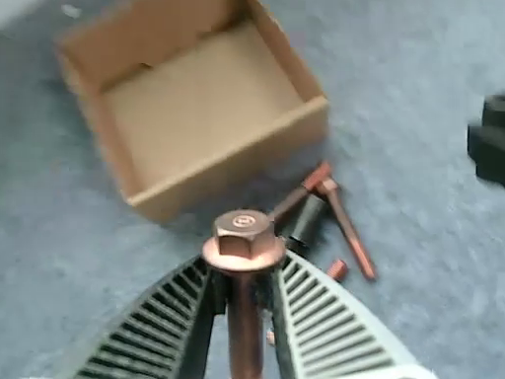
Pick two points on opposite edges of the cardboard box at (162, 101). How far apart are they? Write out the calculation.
Real span: about 15.6 cm
Endpoints: (95, 137), (285, 37)
Apparent span = sqrt((285 - 95)^2 + (137 - 37)^2) = 215 px
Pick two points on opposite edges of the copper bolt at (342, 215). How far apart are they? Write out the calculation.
Real span: about 7.4 cm
Endpoints: (323, 180), (375, 275)
Apparent span = sqrt((375 - 323)^2 + (275 - 180)^2) = 108 px
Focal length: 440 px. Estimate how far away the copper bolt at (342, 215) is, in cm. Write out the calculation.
Distance = focal length * real span / apparent span = 440 * 7.4 / 108 = 30.1 cm
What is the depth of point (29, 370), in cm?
32.2
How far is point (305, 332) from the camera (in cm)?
9.3
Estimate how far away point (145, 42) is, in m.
0.366
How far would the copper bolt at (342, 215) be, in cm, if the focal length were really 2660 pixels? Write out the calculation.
Distance = focal length * real span / apparent span = 2660 * 7.4 / 108 = 182.3 cm
